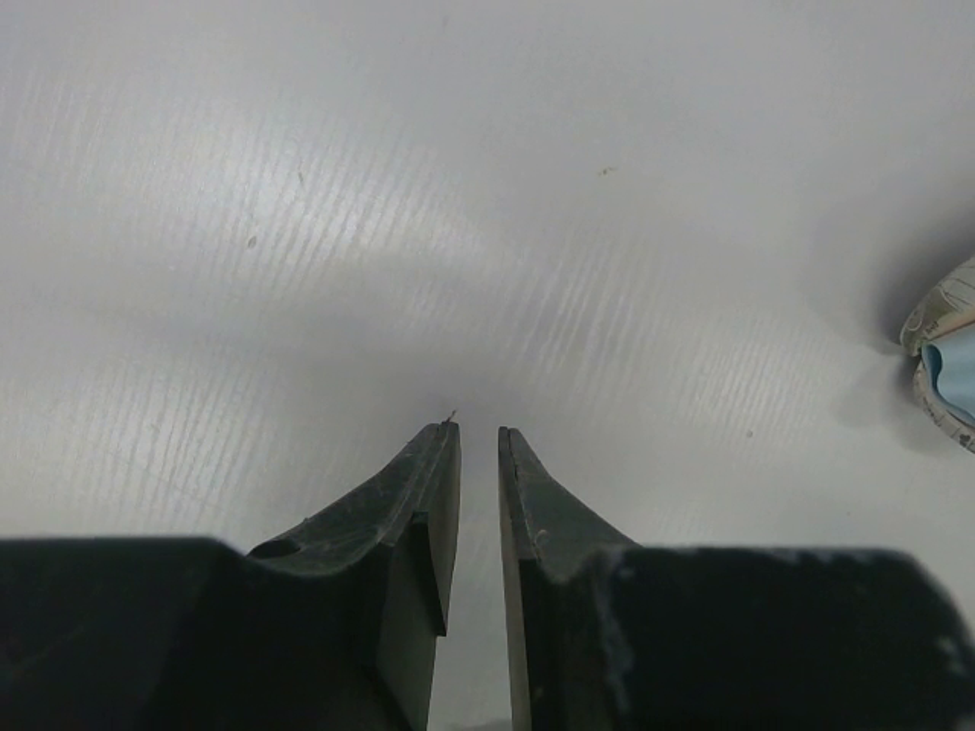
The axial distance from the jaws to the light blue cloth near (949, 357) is 6.6 cm.
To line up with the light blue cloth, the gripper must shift right.
